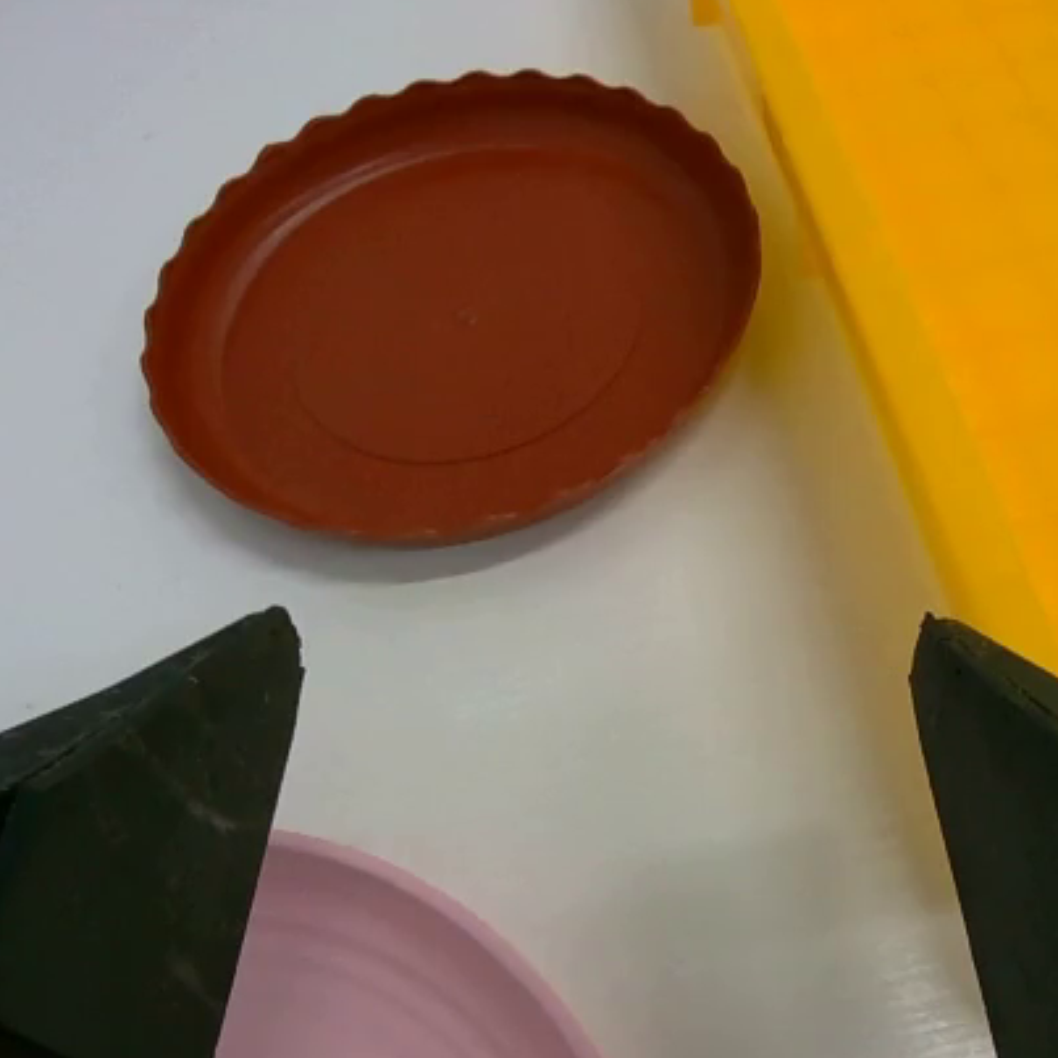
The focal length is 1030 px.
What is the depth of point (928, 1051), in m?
0.186
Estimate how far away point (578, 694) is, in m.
0.234
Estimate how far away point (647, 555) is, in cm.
25.1
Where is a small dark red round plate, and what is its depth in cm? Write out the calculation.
Pixel: (468, 295)
Edges: (152, 393), (756, 225)
Apparent size = sqrt((756 - 152)^2 + (393 - 225)^2) = 627 px
True size: about 17.4 cm
Depth = focal length * true size / apparent size = 1030 * 17.4 / 627 = 28.6 cm
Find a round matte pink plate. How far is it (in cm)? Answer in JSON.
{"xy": [387, 1019], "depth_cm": 20.1}
